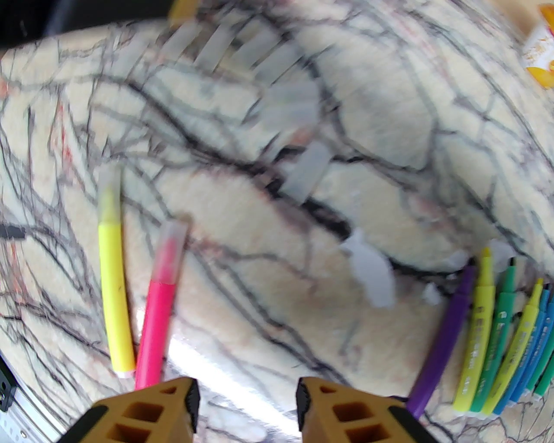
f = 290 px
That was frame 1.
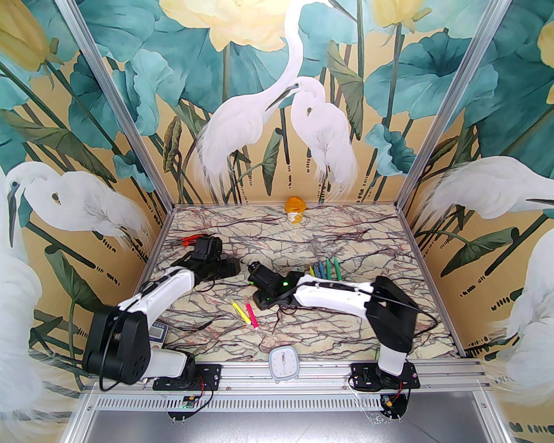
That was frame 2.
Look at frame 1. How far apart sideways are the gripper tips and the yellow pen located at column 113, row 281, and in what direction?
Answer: About 3.3 in to the left.
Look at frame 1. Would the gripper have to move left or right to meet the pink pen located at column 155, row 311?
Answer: I'd say left.
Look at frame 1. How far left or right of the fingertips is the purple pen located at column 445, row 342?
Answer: Around 4.7 in to the right.
